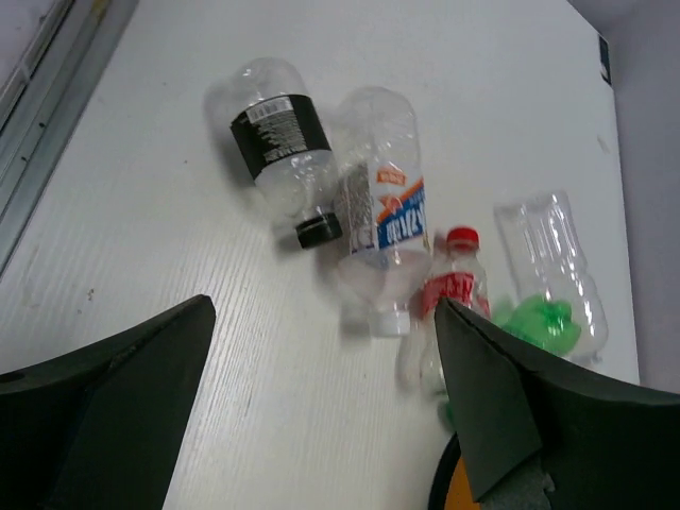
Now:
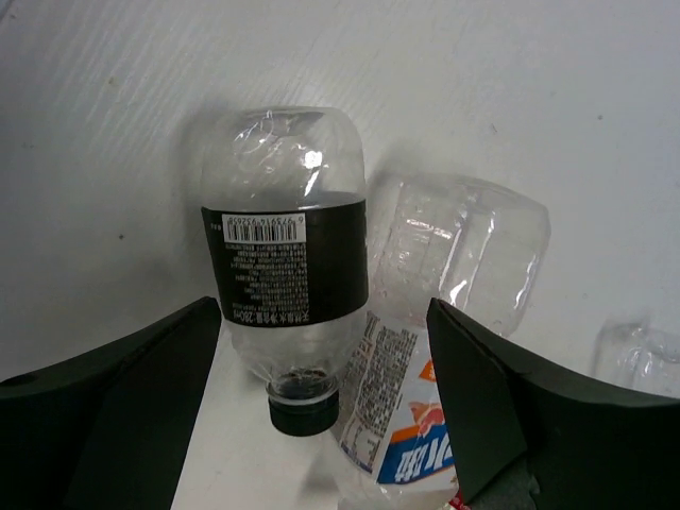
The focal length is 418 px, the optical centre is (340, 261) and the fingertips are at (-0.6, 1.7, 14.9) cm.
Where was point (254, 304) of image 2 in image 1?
[276, 147]
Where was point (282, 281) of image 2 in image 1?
[287, 130]
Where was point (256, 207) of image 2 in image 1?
[262, 100]
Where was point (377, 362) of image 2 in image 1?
[352, 193]
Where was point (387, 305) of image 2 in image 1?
[346, 166]
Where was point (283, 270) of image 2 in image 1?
[285, 124]
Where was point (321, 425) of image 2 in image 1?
[334, 233]
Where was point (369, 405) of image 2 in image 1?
[357, 216]
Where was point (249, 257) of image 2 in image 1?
[266, 124]
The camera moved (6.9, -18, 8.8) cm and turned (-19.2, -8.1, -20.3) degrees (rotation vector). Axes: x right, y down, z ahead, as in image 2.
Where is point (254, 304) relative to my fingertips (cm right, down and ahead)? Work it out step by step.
Same point in image 1: (276, 147)
Lens distortion: small
Corrected for the turn = (276, 147) rotated by (19.2, 8.1, 20.3) degrees = (407, -30)
Shift in y = -30 - 304 = -334 px
Pixels from centre = -30 - 261 = -291 px
Depth = (focal length * move down - pixels from centre * move ahead) / shift = (418 * (-18) - (-291) * 8.8) / (-334) = (-7524 - (-2560.8)) / (-334) = -4963.2 / (-334) = 14.9 cm
Right of the camera = (x - centre x) * depth / focal length = (254 - 340) * 14.9 / 418 = -3.1 cm
Down from the camera = (y - centre y) * depth / focal length = (304 - 261) * 14.9 / 418 = 1.5 cm
Offset = (right, down, depth) - fingertips = (-3.1, 1.5, 14.9) - (-0.6, 1.7, 14.9) = (-2.5, -0.2, 0.0) cm
If I closed now, would that point be between the fingertips? maybe
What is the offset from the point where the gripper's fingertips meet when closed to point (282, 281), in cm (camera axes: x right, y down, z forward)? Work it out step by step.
Same point in image 1: (287, 130)
Lens distortion: small
Corrected for the turn = (287, 130) rotated by (19.2, 8.1, 20.3) degrees = (427, -48)
Shift in y = -48 - 281 = -329 px
Pixels from centre = -48 - 261 = -309 px
Depth = (focal length * move down - pixels from centre * move ahead) / shift = (418 * (-18) - (-309) * 8.8) / (-329) = (-7524 - (-2719.2)) / (-329) = -4804.8 / (-329) = 14.6 cm
Right of the camera = (x - centre x) * depth / focal length = (282 - 340) * 14.6 / 418 = -2.0 cm
Down from the camera = (y - centre y) * depth / focal length = (281 - 261) * 14.6 / 418 = 0.7 cm
Offset = (right, down, depth) - fingertips = (-2.0, 0.7, 14.6) - (-0.6, 1.7, 14.9) = (-1.4, -1.0, -0.3) cm
If I closed now, would that point be between the fingertips? maybe
